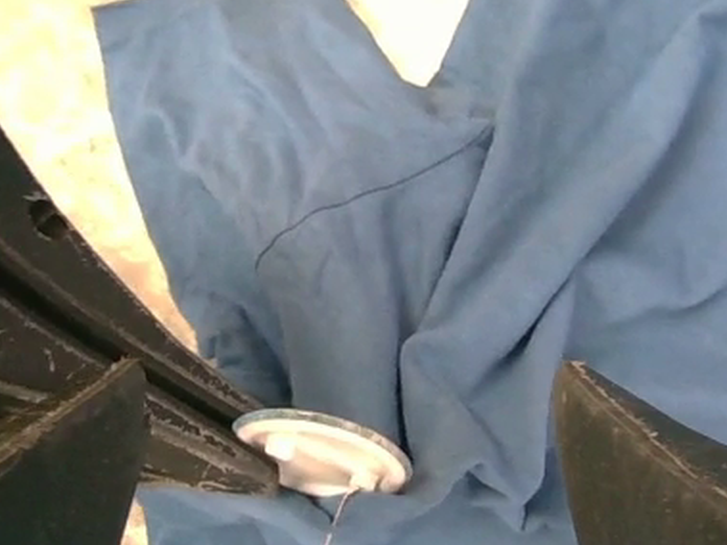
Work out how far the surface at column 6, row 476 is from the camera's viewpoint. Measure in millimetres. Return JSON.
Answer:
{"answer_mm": 93}
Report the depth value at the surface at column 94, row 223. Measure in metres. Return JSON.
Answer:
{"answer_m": 0.351}
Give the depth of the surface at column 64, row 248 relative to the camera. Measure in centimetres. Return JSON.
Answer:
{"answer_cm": 15.7}
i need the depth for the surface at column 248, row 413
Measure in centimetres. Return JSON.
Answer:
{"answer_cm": 17.8}
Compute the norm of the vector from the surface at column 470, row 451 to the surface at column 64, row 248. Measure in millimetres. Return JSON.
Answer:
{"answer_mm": 157}
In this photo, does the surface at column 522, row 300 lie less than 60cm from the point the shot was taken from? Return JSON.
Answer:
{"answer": true}
